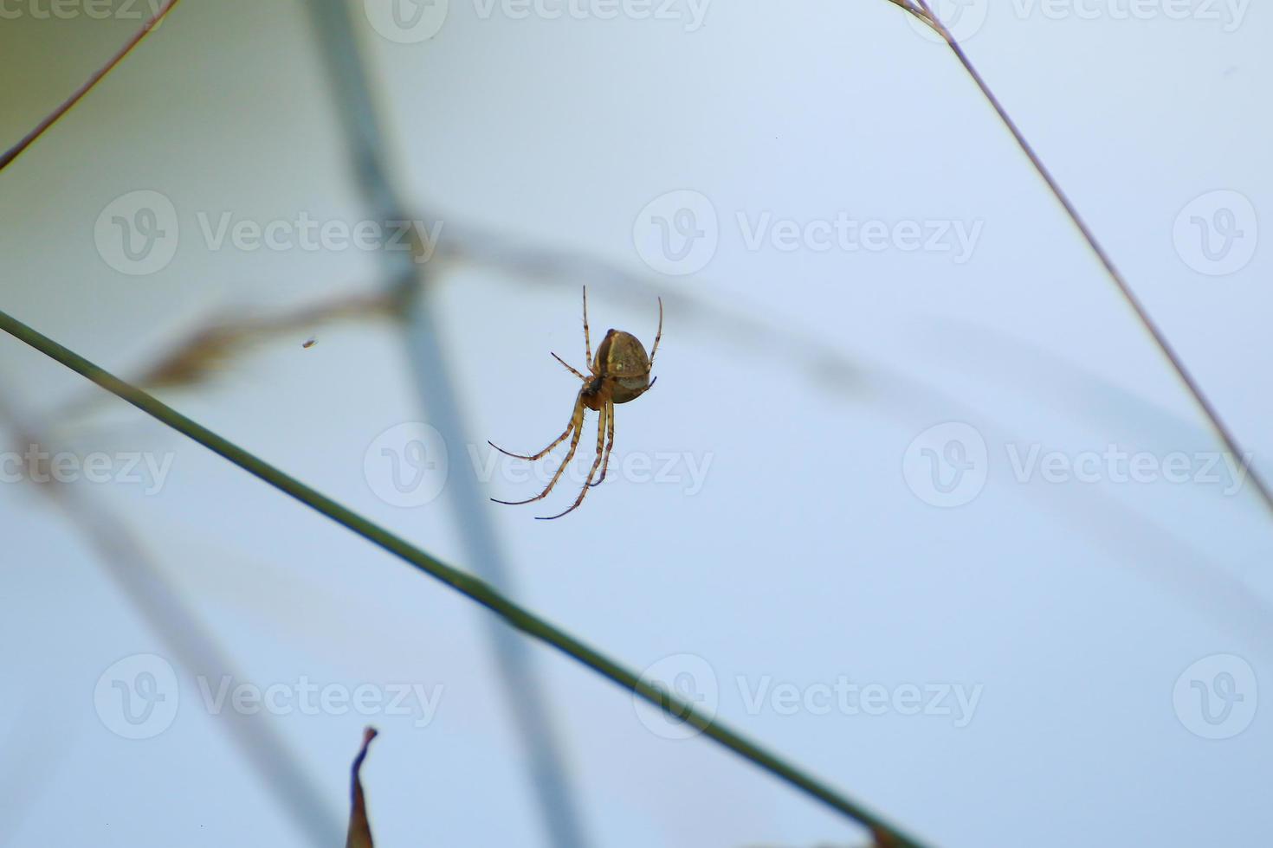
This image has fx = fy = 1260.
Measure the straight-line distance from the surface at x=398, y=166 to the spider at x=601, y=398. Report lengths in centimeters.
2.3 cm
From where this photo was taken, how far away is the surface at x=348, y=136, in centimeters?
9.6 cm
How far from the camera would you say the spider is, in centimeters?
9.8 cm
